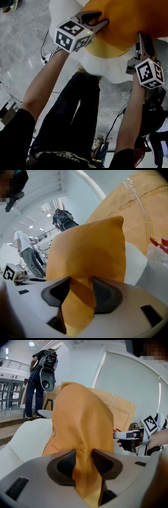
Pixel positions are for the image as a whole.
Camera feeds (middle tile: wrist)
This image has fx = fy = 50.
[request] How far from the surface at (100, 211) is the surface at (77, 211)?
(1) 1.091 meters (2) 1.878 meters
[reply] 1
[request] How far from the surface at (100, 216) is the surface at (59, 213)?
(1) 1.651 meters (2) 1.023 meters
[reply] 2
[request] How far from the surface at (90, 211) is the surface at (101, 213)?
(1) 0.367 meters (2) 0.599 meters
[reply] 1
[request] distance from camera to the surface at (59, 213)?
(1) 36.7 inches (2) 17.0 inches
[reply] 1
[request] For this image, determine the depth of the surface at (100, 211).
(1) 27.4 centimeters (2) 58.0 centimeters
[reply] 2
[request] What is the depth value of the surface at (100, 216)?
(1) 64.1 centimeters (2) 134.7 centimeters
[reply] 1
